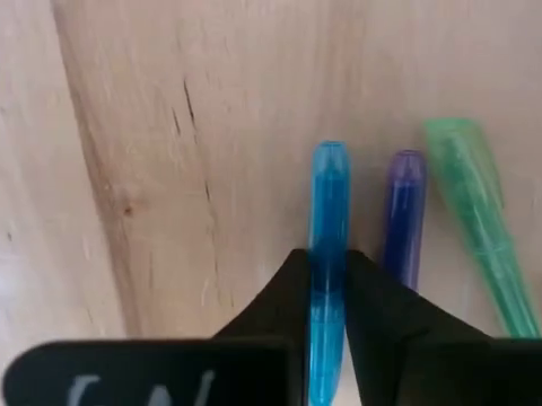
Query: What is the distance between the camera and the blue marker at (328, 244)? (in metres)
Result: 0.096 metres
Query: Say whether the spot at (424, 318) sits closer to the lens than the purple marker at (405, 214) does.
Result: yes
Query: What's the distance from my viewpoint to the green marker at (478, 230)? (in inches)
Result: 3.6 inches
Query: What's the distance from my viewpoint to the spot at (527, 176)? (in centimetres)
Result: 9.0 centimetres
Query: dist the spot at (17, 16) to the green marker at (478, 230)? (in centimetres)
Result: 12.5 centimetres
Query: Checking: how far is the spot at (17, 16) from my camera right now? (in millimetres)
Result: 90 millimetres
